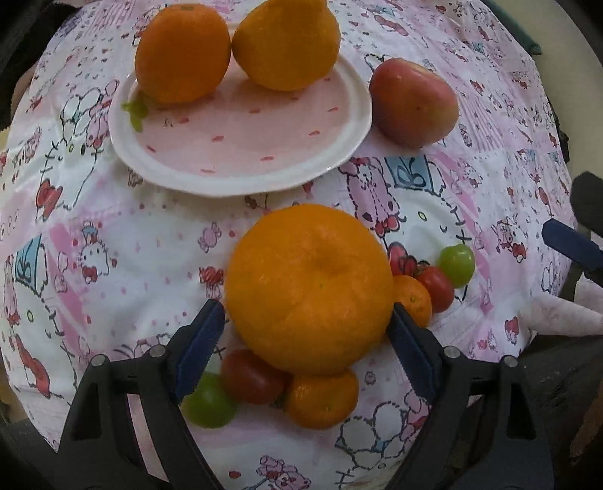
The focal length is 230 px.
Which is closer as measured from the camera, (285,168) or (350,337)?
(350,337)

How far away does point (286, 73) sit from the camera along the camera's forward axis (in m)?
0.12

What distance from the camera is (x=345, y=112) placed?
156 mm

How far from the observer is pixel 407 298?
120mm

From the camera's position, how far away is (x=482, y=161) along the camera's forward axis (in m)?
0.20

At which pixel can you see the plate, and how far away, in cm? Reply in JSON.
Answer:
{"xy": [241, 173], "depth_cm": 13.0}

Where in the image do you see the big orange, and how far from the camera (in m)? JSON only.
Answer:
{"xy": [309, 288], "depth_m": 0.084}

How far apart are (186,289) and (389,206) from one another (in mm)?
147

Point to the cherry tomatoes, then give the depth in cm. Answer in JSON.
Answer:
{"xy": [251, 377], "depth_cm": 9.0}

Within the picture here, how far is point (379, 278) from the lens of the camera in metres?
0.09

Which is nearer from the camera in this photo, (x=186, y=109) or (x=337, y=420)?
(x=337, y=420)

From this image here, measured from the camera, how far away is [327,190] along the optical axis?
0.15 m

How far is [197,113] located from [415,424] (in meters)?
0.29

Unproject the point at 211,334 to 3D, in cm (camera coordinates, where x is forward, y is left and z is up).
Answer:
(8.9, 4.0, -4.0)

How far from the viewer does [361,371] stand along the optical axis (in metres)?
0.13

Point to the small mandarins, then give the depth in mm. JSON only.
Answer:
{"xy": [322, 400], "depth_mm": 94}

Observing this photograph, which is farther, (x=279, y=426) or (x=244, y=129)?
(x=244, y=129)

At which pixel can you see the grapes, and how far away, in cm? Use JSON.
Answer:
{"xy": [209, 405], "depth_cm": 8.7}

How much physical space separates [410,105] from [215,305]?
0.585ft

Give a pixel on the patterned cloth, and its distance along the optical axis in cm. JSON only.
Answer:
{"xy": [113, 245], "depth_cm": 10.7}

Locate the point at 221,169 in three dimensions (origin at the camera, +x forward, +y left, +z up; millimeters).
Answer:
(132, 50, 44)

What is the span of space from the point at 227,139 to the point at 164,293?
10.8 cm

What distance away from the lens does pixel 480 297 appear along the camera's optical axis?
0.541 feet
